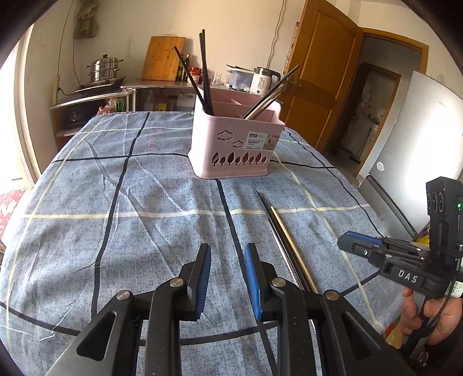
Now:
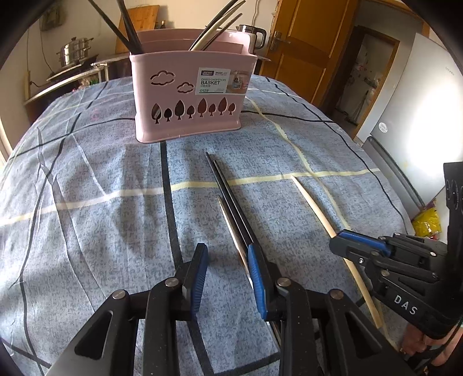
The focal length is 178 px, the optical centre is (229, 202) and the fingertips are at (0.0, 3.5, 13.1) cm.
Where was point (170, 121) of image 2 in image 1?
[223, 165]
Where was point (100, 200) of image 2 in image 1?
[179, 214]
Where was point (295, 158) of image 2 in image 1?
[305, 198]
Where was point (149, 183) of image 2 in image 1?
[215, 207]
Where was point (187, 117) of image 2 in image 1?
[234, 164]
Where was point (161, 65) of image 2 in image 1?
[226, 126]
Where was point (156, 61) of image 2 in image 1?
[223, 123]
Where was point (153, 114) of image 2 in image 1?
[212, 159]
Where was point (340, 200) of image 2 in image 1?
[334, 226]
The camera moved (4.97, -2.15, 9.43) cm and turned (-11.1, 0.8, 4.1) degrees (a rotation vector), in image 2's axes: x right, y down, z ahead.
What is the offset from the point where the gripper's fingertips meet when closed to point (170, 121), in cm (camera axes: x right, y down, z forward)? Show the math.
In image 1: (223, 165)
Lens distortion: too large to triangulate
Depth ≈ 18.9 cm
Right of the camera ≈ -7.1 cm
Down from the camera ≈ -9.8 cm
From the fingertips = (right, down, depth) − fingertips = (-7.1, -9.8, 18.9) − (0.0, 3.5, 13.1) = (-7.1, -13.3, 5.8) cm
Between the fingers? no
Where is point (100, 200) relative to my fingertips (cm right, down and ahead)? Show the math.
In image 1: (179, 214)
Lens distortion: too large to triangulate
Depth ≈ 13.2 cm
Right of the camera ≈ -11.9 cm
Down from the camera ≈ -0.2 cm
From the fingertips = (right, down, depth) − fingertips = (-11.9, -0.2, 13.2) − (0.0, 3.5, 13.1) = (-11.9, -3.7, 0.1) cm
Between the fingers? no
